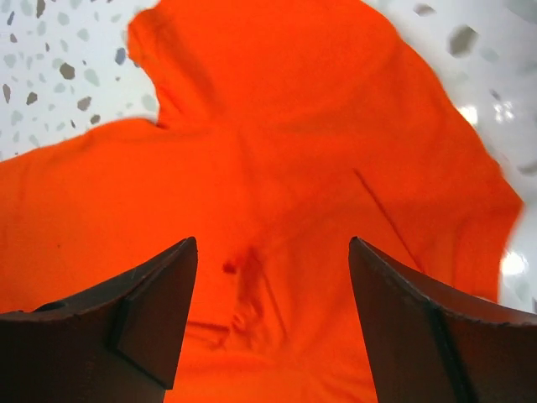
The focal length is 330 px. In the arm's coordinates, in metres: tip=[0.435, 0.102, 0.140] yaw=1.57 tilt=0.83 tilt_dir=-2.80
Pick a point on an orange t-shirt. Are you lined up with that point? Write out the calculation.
Orange t-shirt: pixel (306, 134)
Where the gripper would land, going straight down: (327, 213)
Offset right in the picture ≈ -0.017 m
Offset up in the picture ≈ 0.061 m
Picture right, in the arm's axes = (cos(yaw), sin(yaw)) = (cos(1.57), sin(1.57)) = (0.001, 1.000)
Picture up, in the arm's axes = (-sin(yaw), cos(yaw)) = (-1.000, 0.001)
Move = offset right × picture right + offset up × picture up = -0.017 × (0.001, 1.000) + 0.061 × (-1.000, 0.001) = (-0.061, -0.017) m
Goal = tip + move = (0.435, 0.102) + (-0.061, -0.017) = (0.374, 0.085) m
Distance to move = √((-0.061)² + (-0.017)²) = 0.063 m
Lined up (within 0.02 m)? 0.063 ≥ 0.02, so no
